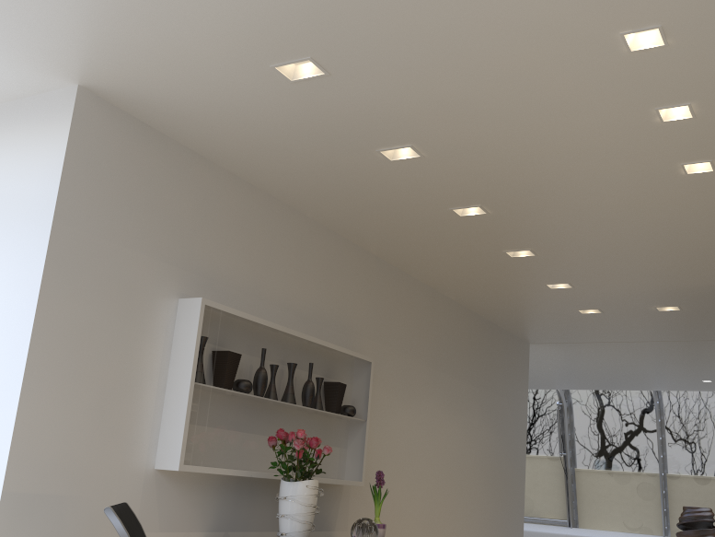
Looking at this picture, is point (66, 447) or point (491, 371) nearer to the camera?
point (66, 447)

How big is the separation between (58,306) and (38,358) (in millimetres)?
265

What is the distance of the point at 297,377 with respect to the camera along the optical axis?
519 centimetres

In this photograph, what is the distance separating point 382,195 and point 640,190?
5.12 ft

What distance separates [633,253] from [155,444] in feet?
11.8

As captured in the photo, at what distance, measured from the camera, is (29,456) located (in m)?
3.67

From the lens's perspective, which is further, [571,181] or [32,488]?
[571,181]

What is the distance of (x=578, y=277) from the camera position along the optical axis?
21.7 feet

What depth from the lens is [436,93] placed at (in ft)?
12.5

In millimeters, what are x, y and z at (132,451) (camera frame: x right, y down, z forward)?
(-1151, 935, 4186)

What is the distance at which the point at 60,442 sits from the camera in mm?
3816

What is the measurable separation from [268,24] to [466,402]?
5.24 m

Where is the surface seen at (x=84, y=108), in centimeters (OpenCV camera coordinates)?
(-135, -79, 407)

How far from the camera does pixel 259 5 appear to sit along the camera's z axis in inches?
127

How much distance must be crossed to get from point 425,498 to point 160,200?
150 inches

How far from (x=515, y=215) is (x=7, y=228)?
3.04 meters

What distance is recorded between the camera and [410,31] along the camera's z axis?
10.9 feet

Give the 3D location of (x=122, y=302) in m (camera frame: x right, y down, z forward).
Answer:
(-1.20, 0.17, 4.20)

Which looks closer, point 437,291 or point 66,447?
point 66,447

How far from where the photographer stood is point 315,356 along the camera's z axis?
537 centimetres

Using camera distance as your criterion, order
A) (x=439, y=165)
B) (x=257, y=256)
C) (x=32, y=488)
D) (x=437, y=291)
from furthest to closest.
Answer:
(x=437, y=291), (x=257, y=256), (x=439, y=165), (x=32, y=488)

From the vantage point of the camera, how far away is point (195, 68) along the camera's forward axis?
378 centimetres

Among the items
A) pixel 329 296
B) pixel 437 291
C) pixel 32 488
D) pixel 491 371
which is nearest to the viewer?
pixel 32 488
